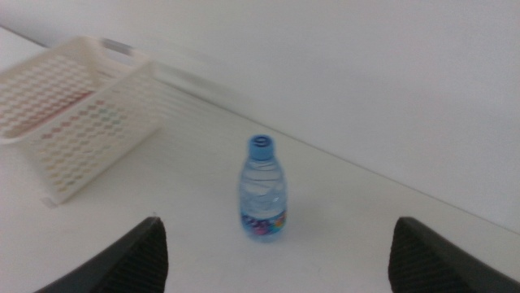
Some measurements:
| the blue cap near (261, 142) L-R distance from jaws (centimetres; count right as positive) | -0.5 |
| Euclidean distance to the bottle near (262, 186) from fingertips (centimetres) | 32.5 |
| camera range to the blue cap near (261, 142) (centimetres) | 41.7 |
